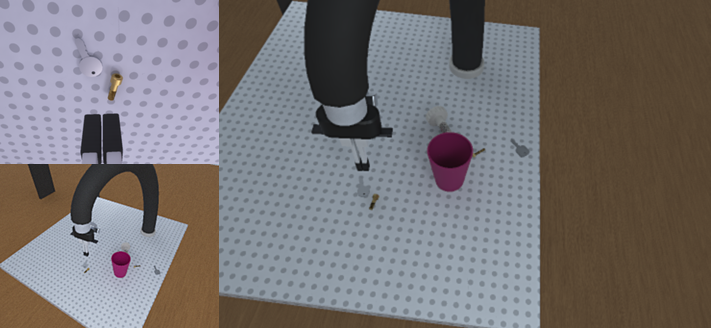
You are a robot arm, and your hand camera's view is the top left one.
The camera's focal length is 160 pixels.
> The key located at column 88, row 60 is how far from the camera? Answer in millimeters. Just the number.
165
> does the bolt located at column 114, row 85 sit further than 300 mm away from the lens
no
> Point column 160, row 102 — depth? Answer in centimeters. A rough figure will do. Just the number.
20
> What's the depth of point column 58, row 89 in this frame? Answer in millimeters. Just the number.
190
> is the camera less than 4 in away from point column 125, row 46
no
